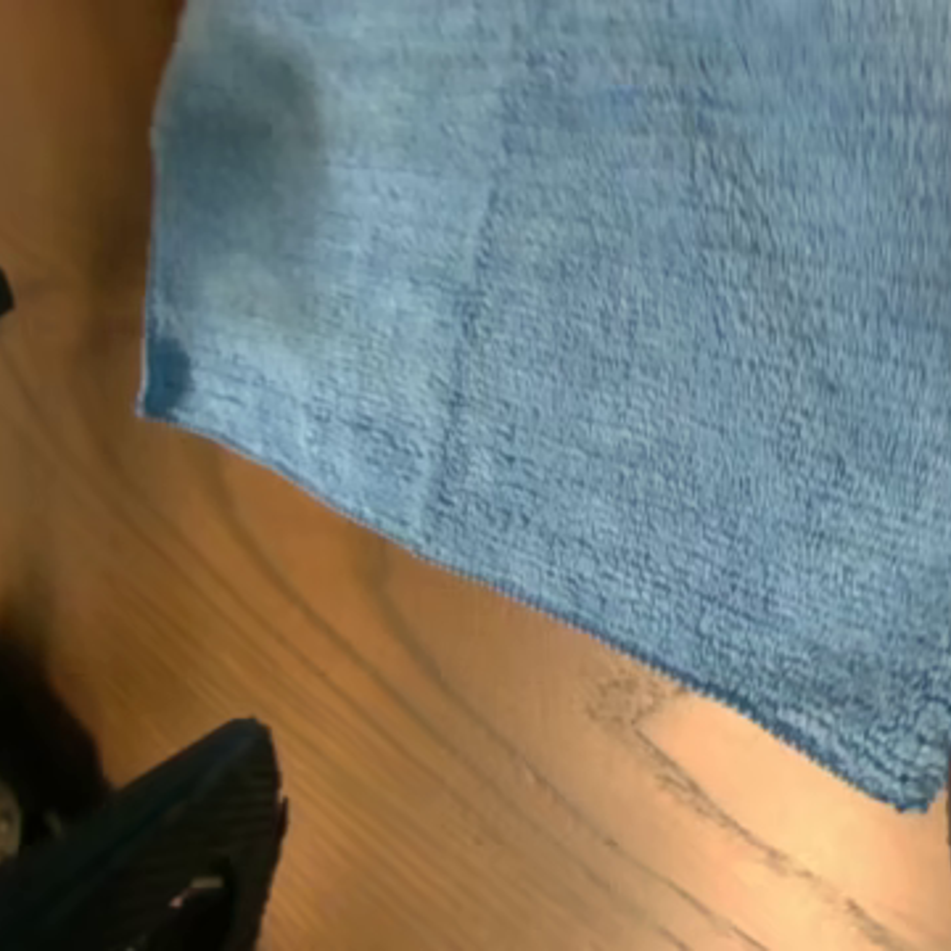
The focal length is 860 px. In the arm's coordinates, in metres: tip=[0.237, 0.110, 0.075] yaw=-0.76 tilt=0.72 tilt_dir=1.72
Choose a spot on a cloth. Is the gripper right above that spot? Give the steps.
Cloth: pixel (637, 281)
Spot straight below the gripper: (861, 649)
Offset right in the picture ≈ -0.053 m
Offset up in the picture ≈ 0.078 m
Picture right, in the arm's axes = (cos(yaw), sin(yaw)) = (cos(-0.76), sin(-0.76)) = (0.725, -0.689)
Picture up, in the arm's axes = (-sin(yaw), cos(yaw)) = (0.689, 0.725)
Move = offset right * picture right + offset up * picture up = -0.053 * (0.725, -0.689) + 0.078 * (0.689, 0.725) = (0.015, 0.093) m
Goal = tip + move = (0.237, 0.110) + (0.015, 0.093) = (0.252, 0.203) m
Distance to move = sqrt(0.015^2 + 0.093^2) = 0.094 m
Lined up (within 0.02 m)? 0.094 >= 0.02, so no
